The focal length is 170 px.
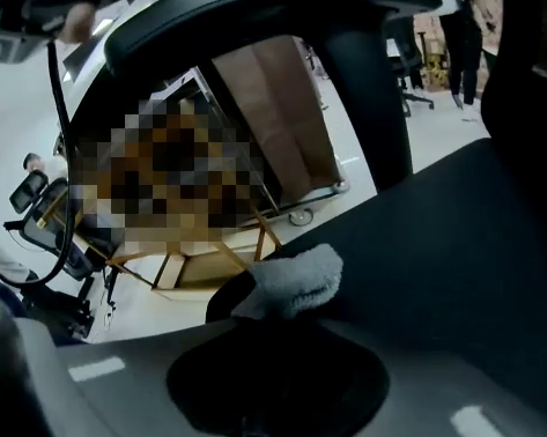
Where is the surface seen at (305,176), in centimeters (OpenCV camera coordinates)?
(13.1, -17.3, 69.5)

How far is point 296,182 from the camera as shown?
69.0 centimetres

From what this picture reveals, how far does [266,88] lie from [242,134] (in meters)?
0.164

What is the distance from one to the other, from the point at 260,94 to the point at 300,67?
0.140m

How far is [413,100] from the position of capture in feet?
4.519

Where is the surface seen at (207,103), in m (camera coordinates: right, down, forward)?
(-0.206, -0.356, 0.475)

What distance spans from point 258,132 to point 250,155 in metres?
0.086

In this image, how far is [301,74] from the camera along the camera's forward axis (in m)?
0.426

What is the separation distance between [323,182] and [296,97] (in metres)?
0.340

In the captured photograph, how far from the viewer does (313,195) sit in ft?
2.379

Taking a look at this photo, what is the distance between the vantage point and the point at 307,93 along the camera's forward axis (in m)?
0.465

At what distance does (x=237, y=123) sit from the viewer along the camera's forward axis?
0.519 meters

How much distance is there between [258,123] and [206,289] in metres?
0.673

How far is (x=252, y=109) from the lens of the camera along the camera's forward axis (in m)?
0.495

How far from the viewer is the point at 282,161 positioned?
2.052ft

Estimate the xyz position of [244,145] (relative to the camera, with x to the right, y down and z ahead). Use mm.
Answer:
(-99, -249, 569)

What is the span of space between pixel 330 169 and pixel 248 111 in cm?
36.7

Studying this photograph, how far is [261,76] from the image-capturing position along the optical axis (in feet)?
1.460
